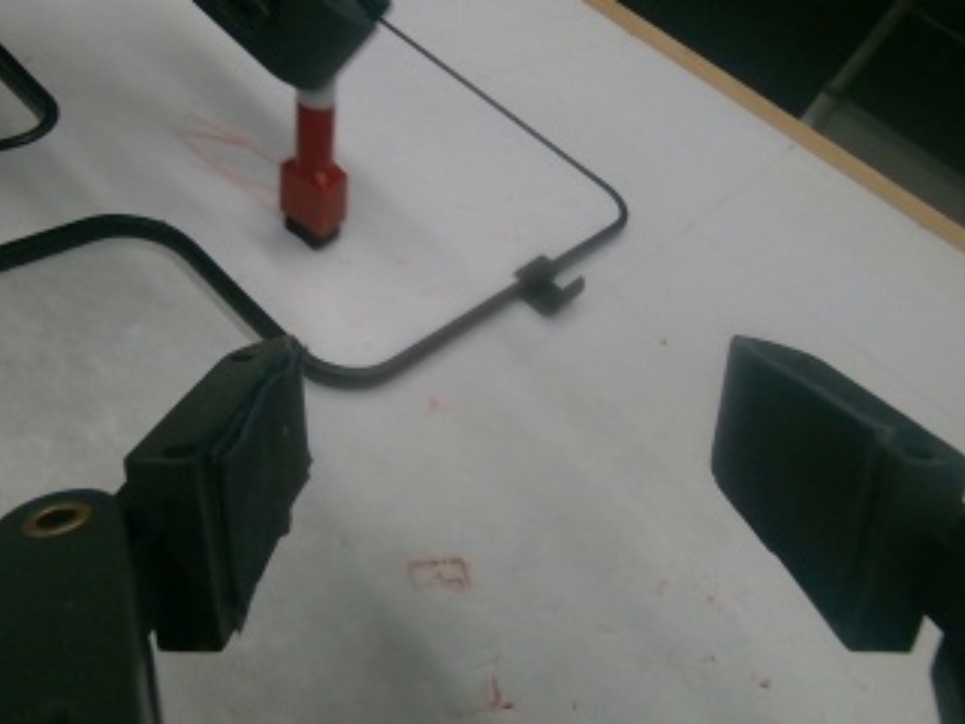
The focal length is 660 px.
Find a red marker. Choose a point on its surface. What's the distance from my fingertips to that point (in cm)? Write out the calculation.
Where the fingertips would meet: at (512, 399), depth: about 11.2 cm
Red marker: at (312, 176), depth: about 17.8 cm
Ahead = object depth - fingertip depth = 17.8 - 11.2 = 6.6 cm
Right of the fingertips: about -4.9 cm
Down from the fingertips: about -5.7 cm
Distance = sqrt(ahead^2 + right^2 + down^2) = sqrt(6.6^2 + (-4.9)^2 + (-5.7)^2) = 10.0 cm
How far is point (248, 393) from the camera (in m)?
0.081
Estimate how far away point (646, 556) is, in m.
0.165
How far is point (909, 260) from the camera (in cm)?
32.0
